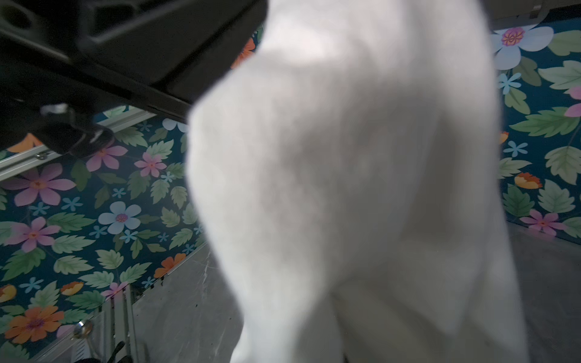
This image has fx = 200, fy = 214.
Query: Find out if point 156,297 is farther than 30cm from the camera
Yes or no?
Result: Yes
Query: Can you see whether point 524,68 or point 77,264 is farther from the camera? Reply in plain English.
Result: Point 77,264 is further away.
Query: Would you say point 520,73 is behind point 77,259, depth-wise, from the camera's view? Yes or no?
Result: No
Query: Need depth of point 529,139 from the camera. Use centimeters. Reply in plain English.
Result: That's 36cm.
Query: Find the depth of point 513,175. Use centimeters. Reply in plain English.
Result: The camera is 40cm from point 513,175.
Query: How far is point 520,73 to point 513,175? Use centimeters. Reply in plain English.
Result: Around 19cm, point to point.
